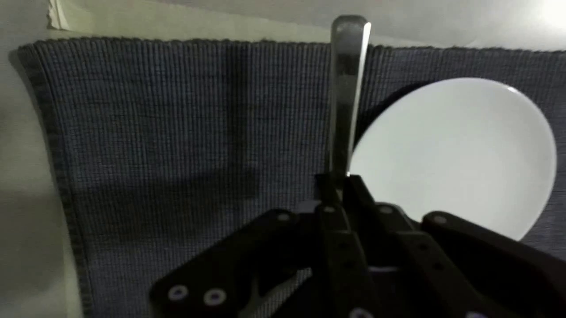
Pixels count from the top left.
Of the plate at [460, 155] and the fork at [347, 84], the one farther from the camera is the plate.
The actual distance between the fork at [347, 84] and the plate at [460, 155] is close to 12.4cm.
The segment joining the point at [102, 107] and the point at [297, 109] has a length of 12.1cm.
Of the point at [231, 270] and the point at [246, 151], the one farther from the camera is the point at [246, 151].
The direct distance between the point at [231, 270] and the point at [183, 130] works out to 13.5cm.
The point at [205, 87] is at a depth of 19.9cm.
